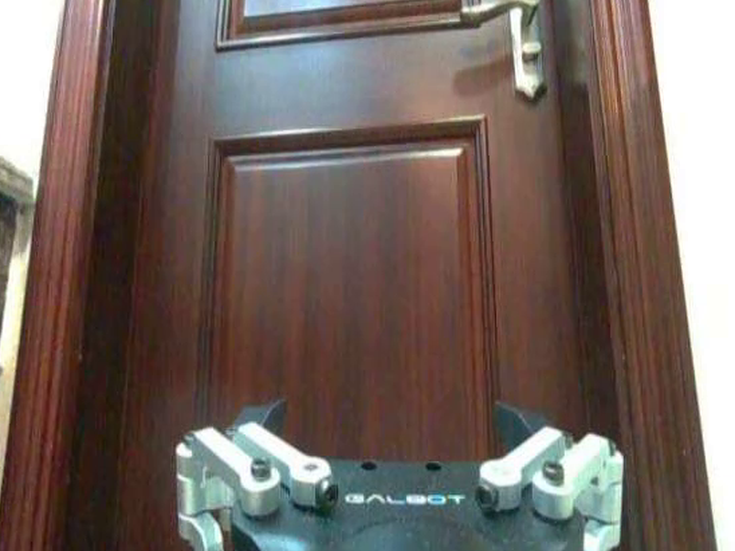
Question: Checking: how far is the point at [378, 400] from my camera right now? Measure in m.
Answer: 0.629m.

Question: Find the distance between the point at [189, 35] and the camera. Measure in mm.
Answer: 756mm.

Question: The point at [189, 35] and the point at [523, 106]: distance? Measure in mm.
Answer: 567mm.

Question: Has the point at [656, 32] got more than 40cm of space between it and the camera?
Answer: Yes.

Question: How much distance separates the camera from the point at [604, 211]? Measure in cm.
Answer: 53.4cm.

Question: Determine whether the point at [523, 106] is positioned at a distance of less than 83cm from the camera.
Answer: Yes.

